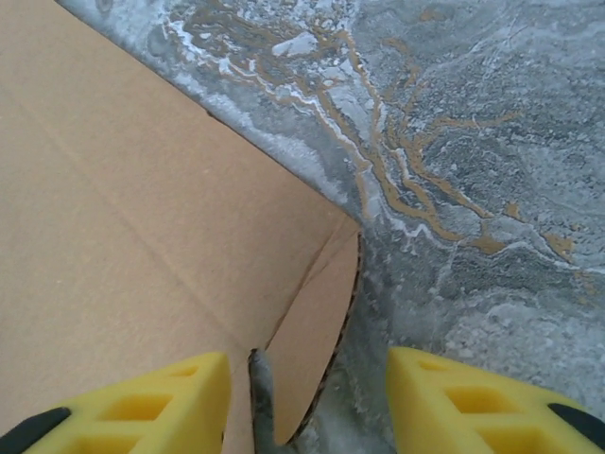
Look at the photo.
### Tell me the distance from the viewpoint to the point at column 18, row 356.
About 6.2 inches

### From this vantage point, how far off is the cardboard located at column 113, row 208?
About 5.8 inches

### Tell me how far into the scene the point at column 524, row 179 sits, measured from the camera.
About 3.6 inches

